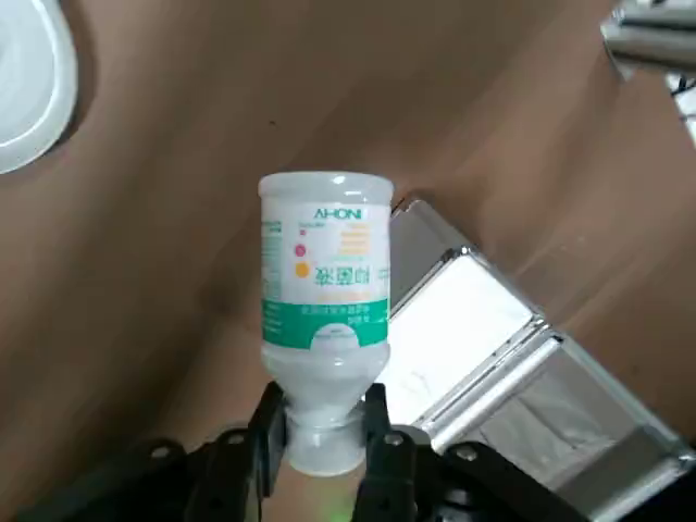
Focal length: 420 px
1. Less than 1 m between the lens and the spot at pixel (x=557, y=315)?
Yes
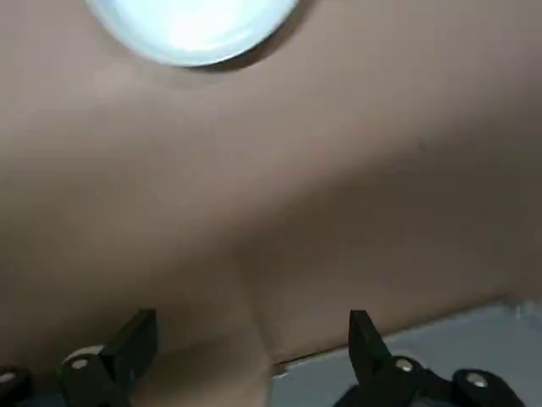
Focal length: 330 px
2. Less than 0.2 m between the lens and the spot at pixel (x=99, y=227)?
No
